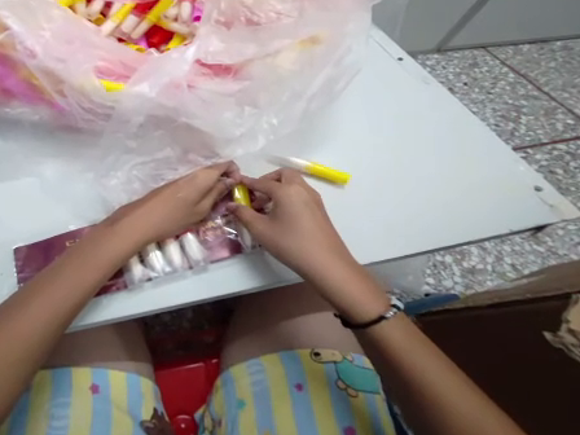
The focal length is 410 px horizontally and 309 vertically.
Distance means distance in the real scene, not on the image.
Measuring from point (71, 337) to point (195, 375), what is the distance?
0.554 feet

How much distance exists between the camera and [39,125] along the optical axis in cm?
33.3

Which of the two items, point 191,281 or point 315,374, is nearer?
point 191,281

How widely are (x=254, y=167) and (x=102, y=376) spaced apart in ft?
0.95

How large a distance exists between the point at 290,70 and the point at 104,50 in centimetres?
17.9

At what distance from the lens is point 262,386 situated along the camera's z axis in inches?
17.79

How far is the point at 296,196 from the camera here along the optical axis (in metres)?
0.34

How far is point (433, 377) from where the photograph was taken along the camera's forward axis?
0.33 m

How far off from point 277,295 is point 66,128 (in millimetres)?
316

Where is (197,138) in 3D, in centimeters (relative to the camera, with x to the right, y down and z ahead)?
(-7.3, -8.3, 32.4)

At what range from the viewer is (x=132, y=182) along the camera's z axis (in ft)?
1.01

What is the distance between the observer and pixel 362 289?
0.32 meters

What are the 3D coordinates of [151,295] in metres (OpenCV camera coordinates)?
(-0.114, 0.085, 0.355)

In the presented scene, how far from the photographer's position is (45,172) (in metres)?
0.36

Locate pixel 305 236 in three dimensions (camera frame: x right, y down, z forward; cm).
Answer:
(0.9, 1.6, 32.8)

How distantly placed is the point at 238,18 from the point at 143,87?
14.8 centimetres

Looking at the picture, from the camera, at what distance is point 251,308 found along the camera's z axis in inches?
19.64

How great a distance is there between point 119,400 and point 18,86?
0.38 meters

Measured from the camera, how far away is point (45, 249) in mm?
334
